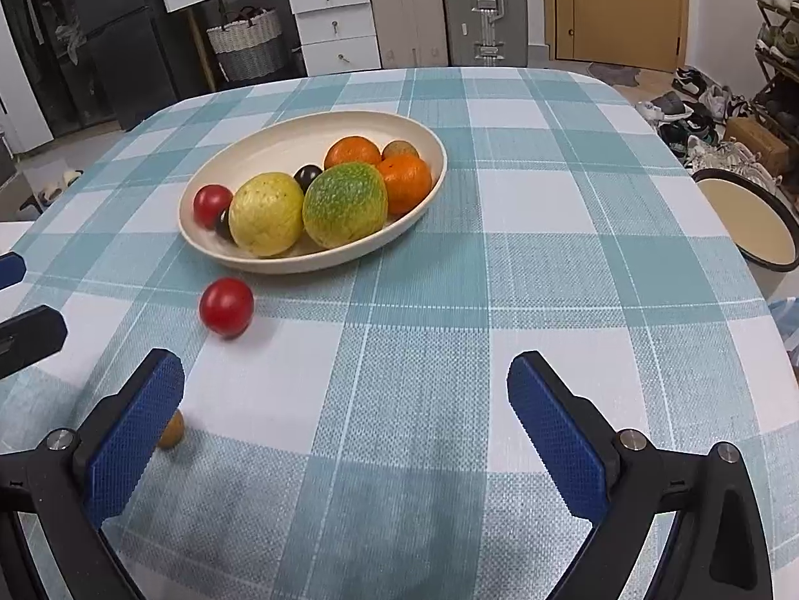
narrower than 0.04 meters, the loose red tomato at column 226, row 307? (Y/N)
Y
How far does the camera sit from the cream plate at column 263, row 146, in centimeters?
About 34.4 centimeters.
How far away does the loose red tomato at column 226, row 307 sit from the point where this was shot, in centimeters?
19.5 centimeters or so.
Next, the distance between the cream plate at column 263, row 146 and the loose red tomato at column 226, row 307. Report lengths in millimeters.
About 194 millimeters apart.
